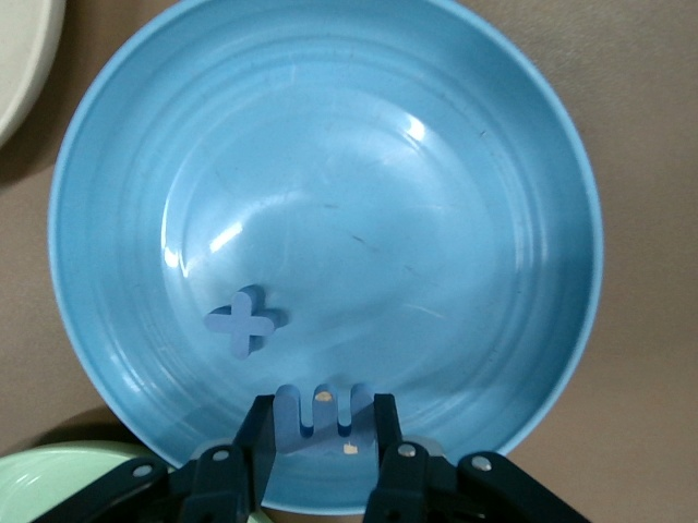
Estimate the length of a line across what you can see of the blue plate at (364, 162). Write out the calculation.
Physical span ≈ 19.4 cm
Edges: (49, 234), (601, 226)
Span in the image = √((601 − 49)² + (234 − 226)²) = 552 px
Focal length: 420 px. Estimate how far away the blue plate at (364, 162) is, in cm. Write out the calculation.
Distance = focal length × physical span ÷ span in the image = 420 × 19.4 ÷ 552 = 14.8 cm
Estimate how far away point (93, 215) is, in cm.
15.9
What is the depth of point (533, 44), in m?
0.154
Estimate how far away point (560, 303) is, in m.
0.153
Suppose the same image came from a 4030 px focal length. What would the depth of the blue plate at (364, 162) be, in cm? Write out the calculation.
Distance = focal length × physical span ÷ span in the image = 4030 × 19.4 ÷ 552 = 141.6 cm
